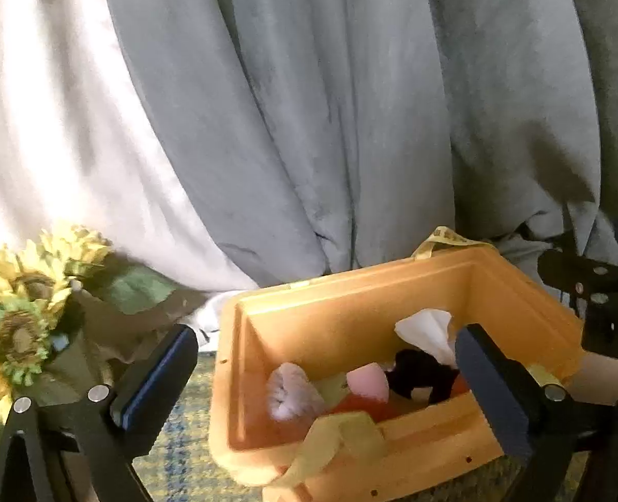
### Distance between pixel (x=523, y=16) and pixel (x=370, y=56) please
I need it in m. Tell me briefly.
Close to 0.177 metres.

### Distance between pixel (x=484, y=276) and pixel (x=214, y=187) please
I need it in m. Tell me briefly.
Close to 0.310 metres.

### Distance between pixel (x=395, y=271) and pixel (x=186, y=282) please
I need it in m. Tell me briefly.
Close to 0.280 metres.

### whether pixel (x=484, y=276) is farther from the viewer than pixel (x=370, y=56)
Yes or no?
Yes

